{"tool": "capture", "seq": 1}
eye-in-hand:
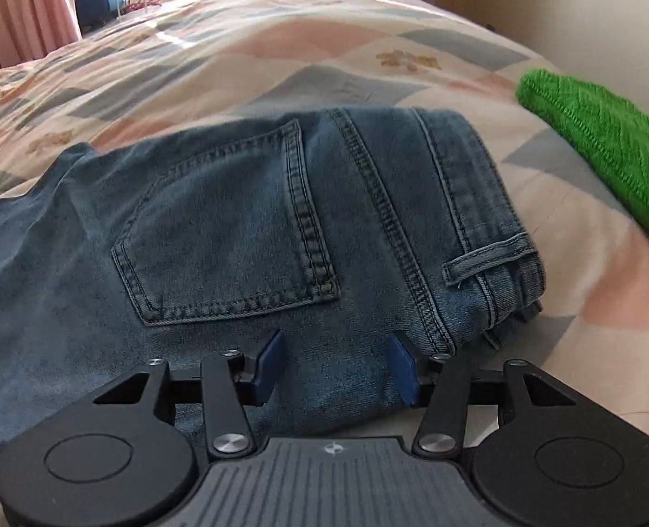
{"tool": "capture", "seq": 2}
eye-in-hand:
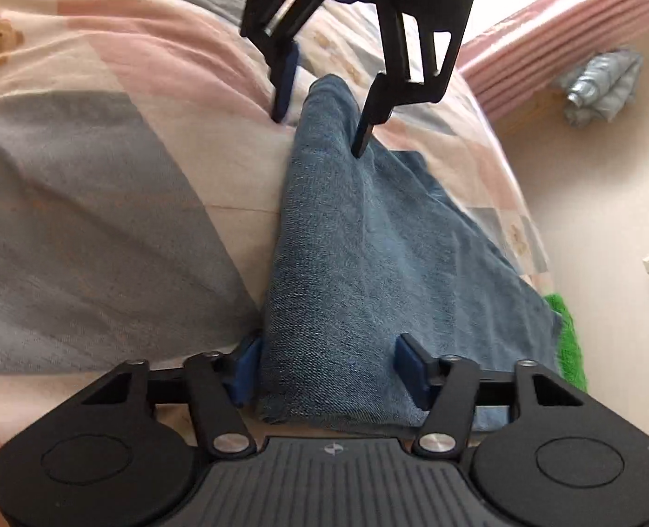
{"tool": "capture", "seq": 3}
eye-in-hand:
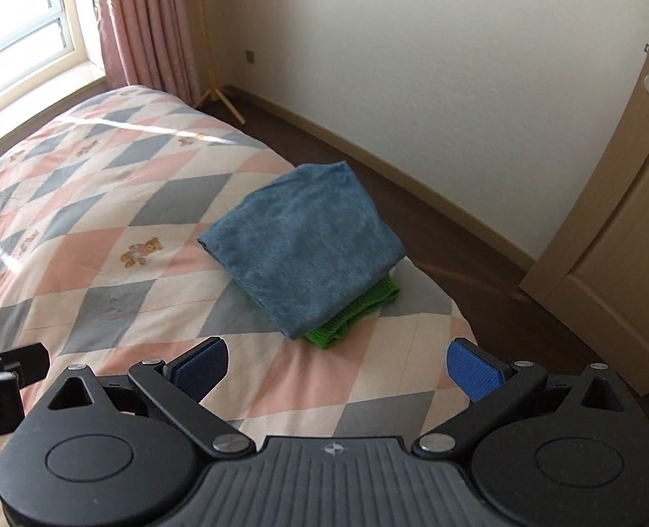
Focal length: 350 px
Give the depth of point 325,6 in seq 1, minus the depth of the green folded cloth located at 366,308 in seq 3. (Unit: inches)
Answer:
6.2
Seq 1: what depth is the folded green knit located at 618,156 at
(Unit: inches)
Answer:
8.6
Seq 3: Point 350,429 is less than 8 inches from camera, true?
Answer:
no
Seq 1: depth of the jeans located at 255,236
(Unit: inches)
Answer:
7.1
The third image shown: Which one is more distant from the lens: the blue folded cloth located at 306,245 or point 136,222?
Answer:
point 136,222
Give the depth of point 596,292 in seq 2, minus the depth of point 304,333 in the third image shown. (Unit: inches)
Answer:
35.0
